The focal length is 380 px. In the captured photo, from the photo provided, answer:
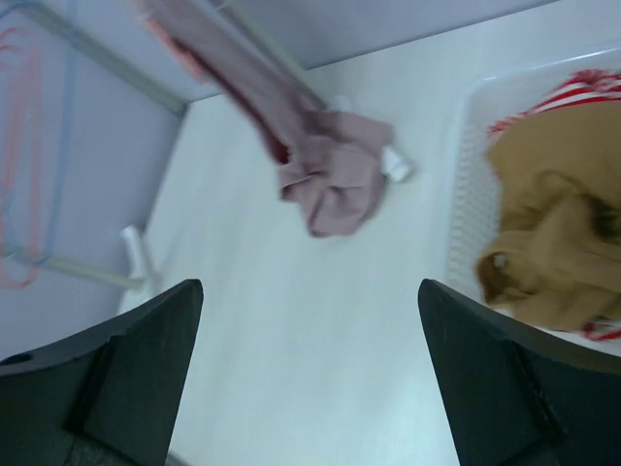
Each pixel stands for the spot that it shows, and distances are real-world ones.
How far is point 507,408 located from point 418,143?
488 millimetres

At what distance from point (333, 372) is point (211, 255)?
1.113 ft

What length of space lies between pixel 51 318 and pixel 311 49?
736 mm

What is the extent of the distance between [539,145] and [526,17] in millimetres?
305

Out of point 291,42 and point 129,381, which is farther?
point 291,42

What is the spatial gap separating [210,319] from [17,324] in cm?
39.6

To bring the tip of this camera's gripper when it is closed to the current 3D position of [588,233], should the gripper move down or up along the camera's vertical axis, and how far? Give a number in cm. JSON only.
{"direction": "up", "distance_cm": 2.2}

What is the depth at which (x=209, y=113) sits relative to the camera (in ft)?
2.909

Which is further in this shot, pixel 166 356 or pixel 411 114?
pixel 411 114

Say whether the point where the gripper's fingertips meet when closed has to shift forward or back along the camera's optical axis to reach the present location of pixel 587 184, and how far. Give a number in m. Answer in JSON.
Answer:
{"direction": "forward", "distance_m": 0.130}

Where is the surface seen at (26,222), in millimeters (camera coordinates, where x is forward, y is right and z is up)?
(723, -554, 28)

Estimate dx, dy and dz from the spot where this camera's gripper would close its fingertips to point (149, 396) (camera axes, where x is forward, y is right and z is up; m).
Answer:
(-0.048, -0.042, -0.023)

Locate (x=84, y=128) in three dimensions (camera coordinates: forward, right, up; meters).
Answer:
(0.796, -0.485, 0.230)

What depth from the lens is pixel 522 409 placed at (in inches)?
3.00

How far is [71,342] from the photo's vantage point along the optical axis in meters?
0.086

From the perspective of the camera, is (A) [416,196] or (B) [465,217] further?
(A) [416,196]

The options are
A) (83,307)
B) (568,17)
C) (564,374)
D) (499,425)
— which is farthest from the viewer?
(83,307)

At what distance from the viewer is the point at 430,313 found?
0.444 ft

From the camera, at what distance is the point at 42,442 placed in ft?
0.207

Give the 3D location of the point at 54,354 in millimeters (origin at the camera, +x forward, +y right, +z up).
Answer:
(77, -53, -24)

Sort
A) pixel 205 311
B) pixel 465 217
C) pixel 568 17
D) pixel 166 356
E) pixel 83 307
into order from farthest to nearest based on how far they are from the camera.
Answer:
pixel 83 307 → pixel 205 311 → pixel 568 17 → pixel 465 217 → pixel 166 356

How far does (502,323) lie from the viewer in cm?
9.6

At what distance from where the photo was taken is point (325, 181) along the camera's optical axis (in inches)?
22.76

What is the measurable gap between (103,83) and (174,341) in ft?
2.930

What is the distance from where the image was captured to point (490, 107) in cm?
39.1

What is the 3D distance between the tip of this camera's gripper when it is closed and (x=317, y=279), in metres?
0.405

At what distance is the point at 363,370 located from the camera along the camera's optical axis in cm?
46.7
